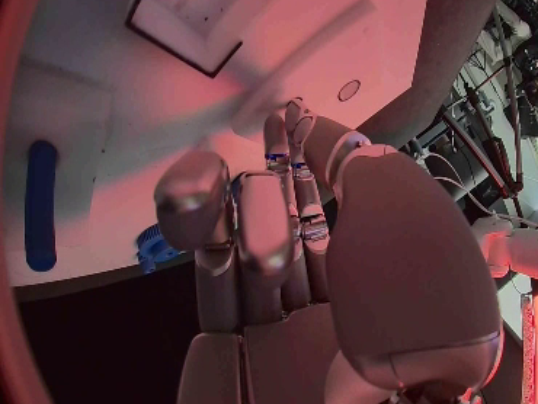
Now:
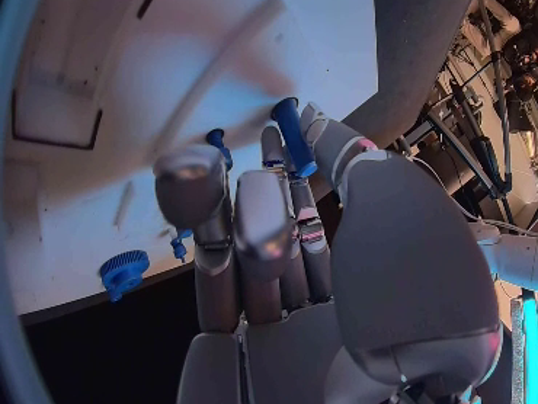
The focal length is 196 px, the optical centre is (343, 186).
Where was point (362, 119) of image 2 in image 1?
[390, 114]
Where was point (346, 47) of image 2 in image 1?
[399, 44]
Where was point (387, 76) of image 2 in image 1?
[419, 74]
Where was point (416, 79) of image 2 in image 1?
[440, 78]
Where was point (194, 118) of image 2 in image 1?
[284, 82]
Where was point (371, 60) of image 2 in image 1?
[412, 58]
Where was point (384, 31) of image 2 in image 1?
[425, 34]
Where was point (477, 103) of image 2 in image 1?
[488, 108]
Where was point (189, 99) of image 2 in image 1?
[286, 64]
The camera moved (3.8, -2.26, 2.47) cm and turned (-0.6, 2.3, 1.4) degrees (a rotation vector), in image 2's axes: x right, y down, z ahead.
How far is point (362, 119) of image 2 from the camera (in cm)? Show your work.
Match in image 1: (390, 114)
Lens distortion: too large to triangulate
Depth ≈ 28.0 cm
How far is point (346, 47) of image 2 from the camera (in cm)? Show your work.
Match in image 1: (399, 44)
Lens distortion: too large to triangulate
Depth ≈ 12.7 cm
